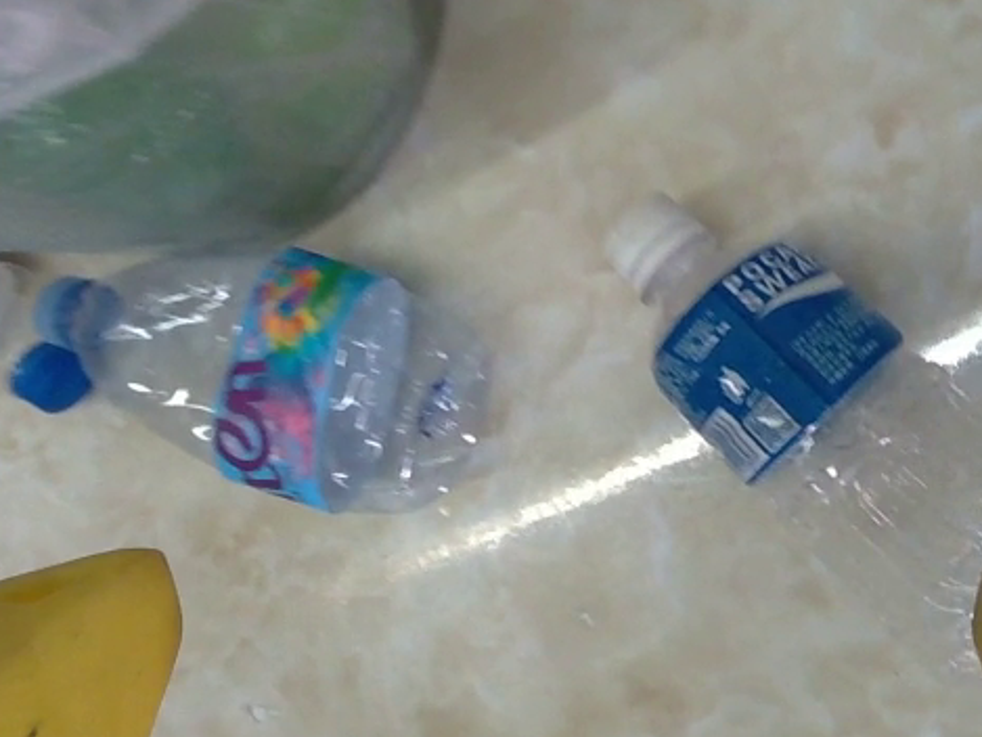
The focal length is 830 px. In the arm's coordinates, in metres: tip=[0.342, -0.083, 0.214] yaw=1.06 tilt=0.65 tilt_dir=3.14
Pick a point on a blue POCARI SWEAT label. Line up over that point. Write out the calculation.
Blue POCARI SWEAT label: pixel (777, 342)
Where the gripper would land: (753, 458)
Error right in the image ≈ 0.008 m
Error up in the image ≈ 0.032 m
Image right, in the arm's axes = (cos(yaw), sin(yaw)) = (cos(1.06), sin(1.06)) = (0.489, 0.872)
Image up, in the arm's axes = (-sin(yaw), cos(yaw)) = (-0.872, 0.489)
Move = error right × image right + error up × image up = 0.008 × (0.489, 0.872) + 0.032 × (-0.872, 0.489) = (-0.024, 0.023) m
Goal = tip + move = (0.342, -0.083) + (-0.024, 0.023) = (0.318, -0.060) m
Length of the move = √((-0.024)² + 0.023²) = 0.033 m
Lined up already (within 0.02 m)? 0.033 ≥ 0.02, so no
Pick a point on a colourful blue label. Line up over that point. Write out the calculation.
Colourful blue label: pixel (275, 390)
Where the gripper would land: (753, 458)
Error right in the image ≈ -0.165 m
Error up in the image ≈ 0.018 m
Image right, in the arm's axes = (cos(yaw), sin(yaw)) = (cos(1.06), sin(1.06)) = (0.489, 0.872)
Image up, in the arm's axes = (-sin(yaw), cos(yaw)) = (-0.872, 0.489)
Move = error right × image right + error up × image up = -0.165 × (0.489, 0.872) + 0.018 × (-0.872, 0.489) = (-0.096, -0.135) m
Goal = tip + move = (0.342, -0.083) + (-0.096, -0.135) = (0.246, -0.218) m
Length of the move = √((-0.096)² + (-0.135)²) = 0.166 m
Lined up already (within 0.02 m)? 0.166 ≥ 0.02, so no
